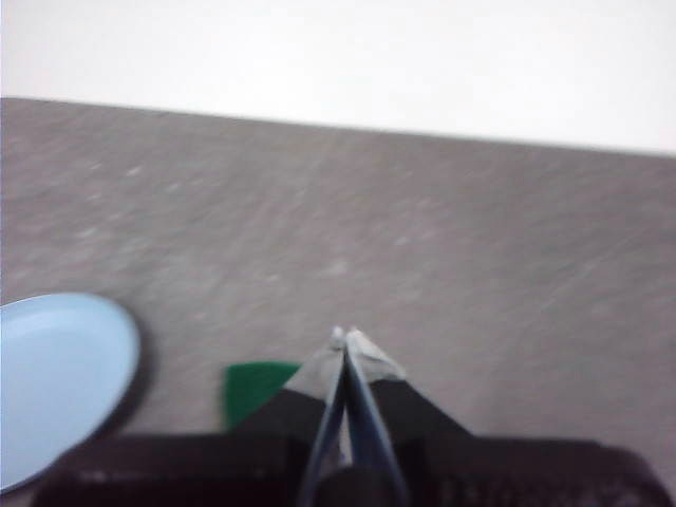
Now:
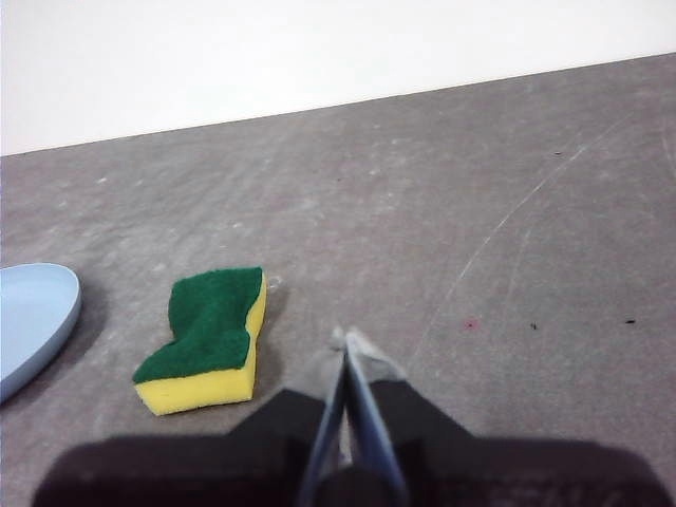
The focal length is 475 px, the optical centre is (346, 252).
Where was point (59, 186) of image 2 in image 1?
[88, 167]
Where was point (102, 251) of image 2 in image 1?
[144, 278]
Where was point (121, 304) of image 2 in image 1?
[169, 355]
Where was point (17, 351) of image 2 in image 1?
[77, 393]
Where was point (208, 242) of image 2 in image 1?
[247, 294]
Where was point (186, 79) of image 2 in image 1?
[224, 71]
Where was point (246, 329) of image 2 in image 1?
hidden
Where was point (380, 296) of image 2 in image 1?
hidden
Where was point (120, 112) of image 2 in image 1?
[151, 85]
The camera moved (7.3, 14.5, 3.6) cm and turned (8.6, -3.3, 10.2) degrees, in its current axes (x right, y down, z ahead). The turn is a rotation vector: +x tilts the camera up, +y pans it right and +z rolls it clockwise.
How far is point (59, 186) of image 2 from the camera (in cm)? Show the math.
Match in image 1: (88, 167)
Lens distortion: small
Without the rotation = (88, 167) rotated by (-8.6, 3.3, -10.2) degrees = (120, 283)
Disparity in y = 283 − 186 = 97 px
Pixels from centre = 283 − 252 = 31 px
Depth = (focal length × move down − pixels from centre × move ahead) / disparity = (475 × 14.5 − 31 × 3.6) / 97 = (6887.5 − 111.6) / 97 = 6775.9 / 97 = 69.9 cm
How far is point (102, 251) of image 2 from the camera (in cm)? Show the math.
Match in image 1: (144, 278)
Lens distortion: small
Without the rotation = (144, 278) rotated by (-8.6, 3.3, -10.2) degrees = (185, 382)
Disparity in y = 382 − 251 = 131 px
Pixels from centre = 382 − 252 = 130 px
Depth = (focal length × move down − pixels from centre × move ahead) / disparity = (475 × 14.5 − 130 × 3.6) / 131 = (6887.5 − 468) / 131 = 6419.5 / 131 = 49.0 cm
